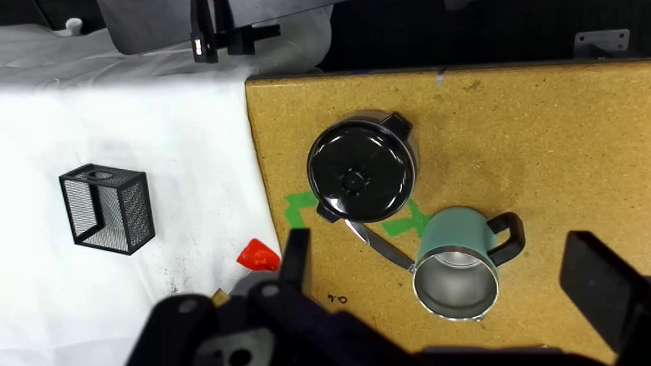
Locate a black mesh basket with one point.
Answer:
(107, 210)

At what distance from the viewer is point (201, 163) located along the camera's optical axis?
2.196ft

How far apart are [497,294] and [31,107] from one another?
0.700 meters

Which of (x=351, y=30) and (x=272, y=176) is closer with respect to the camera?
(x=272, y=176)

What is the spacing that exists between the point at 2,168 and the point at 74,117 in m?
0.192

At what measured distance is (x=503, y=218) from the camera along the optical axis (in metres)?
0.522

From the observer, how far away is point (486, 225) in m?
0.534

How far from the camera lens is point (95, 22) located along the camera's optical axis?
110.3 centimetres

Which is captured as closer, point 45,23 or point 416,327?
point 416,327

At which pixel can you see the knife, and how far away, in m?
(387, 250), 0.619 m

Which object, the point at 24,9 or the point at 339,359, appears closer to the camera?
the point at 339,359

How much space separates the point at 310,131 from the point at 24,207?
54.1 cm

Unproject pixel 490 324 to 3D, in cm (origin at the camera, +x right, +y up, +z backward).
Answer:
(22.9, -19.7, -63.0)

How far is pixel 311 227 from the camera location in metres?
0.653

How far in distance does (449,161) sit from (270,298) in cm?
47.1

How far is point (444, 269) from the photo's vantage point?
0.547 meters

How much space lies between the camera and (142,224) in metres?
0.727

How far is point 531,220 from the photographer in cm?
55.0

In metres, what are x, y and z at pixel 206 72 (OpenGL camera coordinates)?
(-0.161, 0.151, -0.646)
